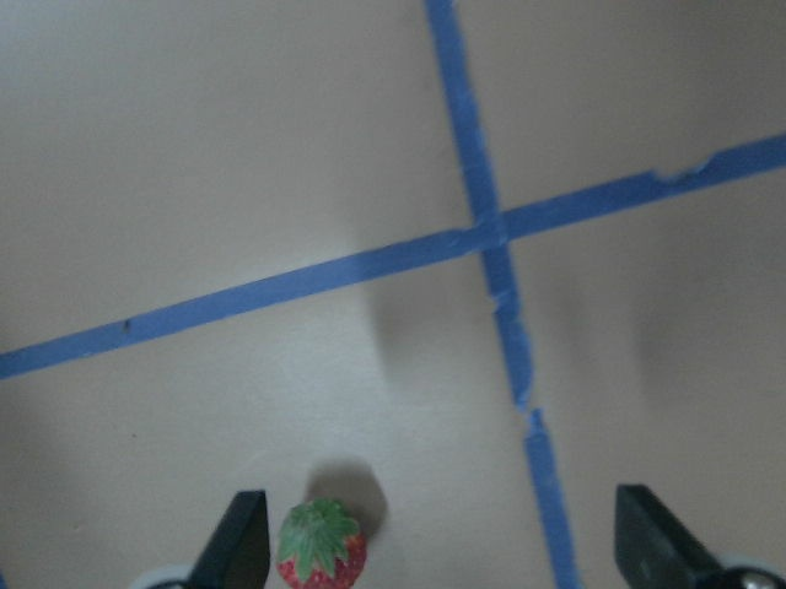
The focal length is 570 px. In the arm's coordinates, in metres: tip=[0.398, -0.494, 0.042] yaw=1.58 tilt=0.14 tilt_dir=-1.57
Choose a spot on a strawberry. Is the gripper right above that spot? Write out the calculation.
Strawberry: at (321, 555)
Going straight down, the gripper lands at: (446, 444)
Offset right in the image ≈ -0.043 m
Offset up in the image ≈ -0.034 m
Image right, in the arm's axes = (cos(yaw), sin(yaw)) = (cos(1.58), sin(1.58)) = (-0.009, 1.000)
Image up, in the arm's axes = (-sin(yaw), cos(yaw)) = (-1.000, -0.009)
Move = offset right × image right + offset up × image up = -0.043 × (-0.009, 1.000) + (-0.034) × (-1.000, -0.009) = (0.034, -0.043) m
Target = tip + move = (0.398, -0.494) + (0.034, -0.043) = (0.432, -0.537) m
Distance to move = √(0.034² + (-0.043)²) = 0.055 m
Lined up (within 0.02 m)? 0.055 ≥ 0.02, so no
